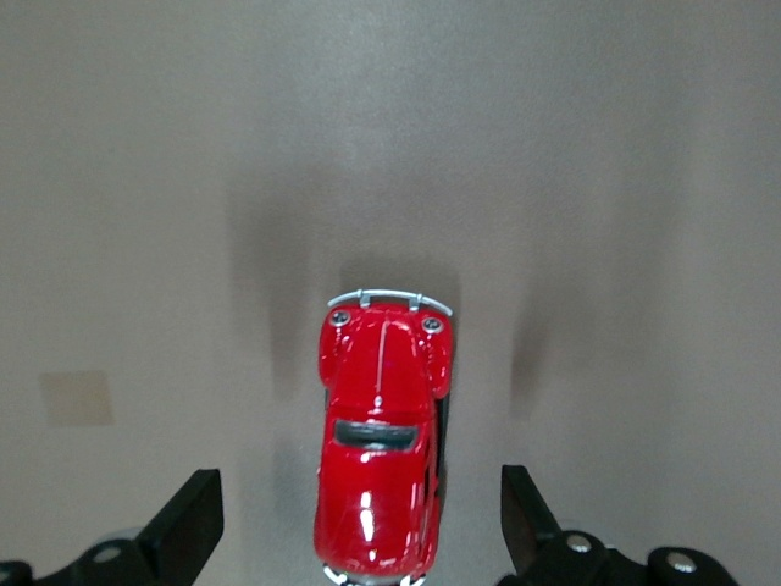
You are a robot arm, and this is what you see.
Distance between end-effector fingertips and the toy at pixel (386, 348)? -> 2.0 inches.
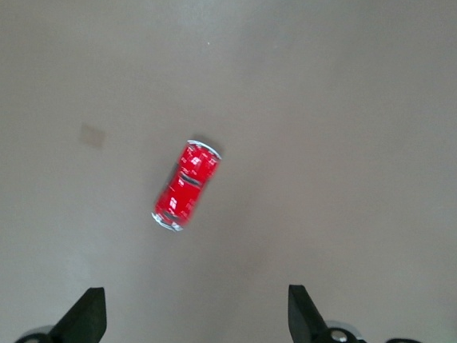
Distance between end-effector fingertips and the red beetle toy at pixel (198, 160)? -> 8.7 inches.
